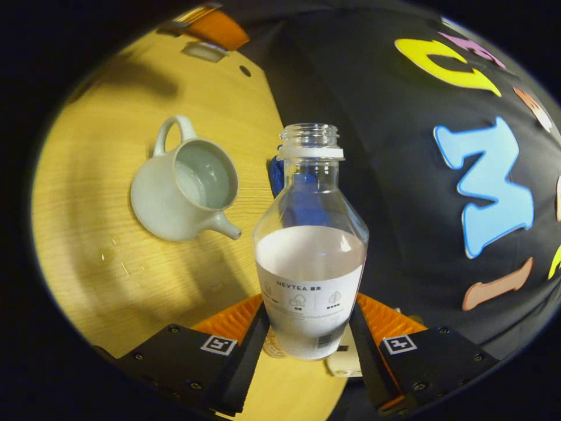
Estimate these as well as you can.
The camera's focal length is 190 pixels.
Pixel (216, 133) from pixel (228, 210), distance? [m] About 0.141 m.
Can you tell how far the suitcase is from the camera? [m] Not in frame.
